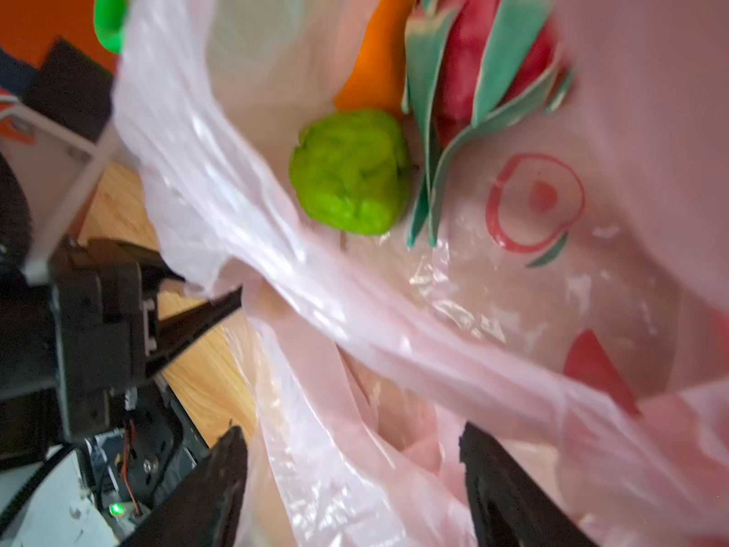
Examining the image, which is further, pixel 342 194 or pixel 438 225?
pixel 438 225

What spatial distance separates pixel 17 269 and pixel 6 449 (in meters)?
0.20

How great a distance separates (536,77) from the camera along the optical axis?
131mm

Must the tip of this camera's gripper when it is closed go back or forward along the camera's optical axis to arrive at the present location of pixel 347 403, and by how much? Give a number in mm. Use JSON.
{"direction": "forward", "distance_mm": 103}

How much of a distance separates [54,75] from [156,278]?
3.46 inches

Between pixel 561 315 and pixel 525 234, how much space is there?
4.3 centimetres

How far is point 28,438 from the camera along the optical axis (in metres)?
0.23

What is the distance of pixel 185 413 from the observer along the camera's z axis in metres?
0.29

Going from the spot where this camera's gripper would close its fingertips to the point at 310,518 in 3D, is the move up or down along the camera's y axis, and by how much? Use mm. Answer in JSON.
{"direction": "down", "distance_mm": 101}

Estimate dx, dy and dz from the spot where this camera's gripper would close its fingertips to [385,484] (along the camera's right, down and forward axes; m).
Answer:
(0.015, 0.065, 0.082)

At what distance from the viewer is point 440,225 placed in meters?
0.18

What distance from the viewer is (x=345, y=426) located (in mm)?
194

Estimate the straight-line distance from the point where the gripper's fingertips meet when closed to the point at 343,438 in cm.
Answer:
10.8

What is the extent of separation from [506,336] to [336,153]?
0.13m

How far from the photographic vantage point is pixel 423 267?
7.50 inches

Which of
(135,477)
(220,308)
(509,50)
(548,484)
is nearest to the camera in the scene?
(509,50)

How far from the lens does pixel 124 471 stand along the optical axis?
1.001 ft

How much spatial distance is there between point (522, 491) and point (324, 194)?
0.457 ft

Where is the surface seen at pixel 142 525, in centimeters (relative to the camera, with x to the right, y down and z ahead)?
(-4.4, 4.6, 6.0)

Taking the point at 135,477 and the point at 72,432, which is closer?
the point at 72,432

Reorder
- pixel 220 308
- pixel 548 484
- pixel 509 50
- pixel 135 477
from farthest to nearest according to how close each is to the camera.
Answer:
pixel 135 477, pixel 220 308, pixel 548 484, pixel 509 50

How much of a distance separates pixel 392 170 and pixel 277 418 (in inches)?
7.13

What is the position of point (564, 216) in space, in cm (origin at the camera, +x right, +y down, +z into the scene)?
(10.3, -2.8, 16.0)

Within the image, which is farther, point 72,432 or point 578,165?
point 578,165

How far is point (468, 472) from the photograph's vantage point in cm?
9.3

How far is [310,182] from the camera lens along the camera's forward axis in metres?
0.17

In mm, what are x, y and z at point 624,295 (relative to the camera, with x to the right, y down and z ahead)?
(121, 9, 146)
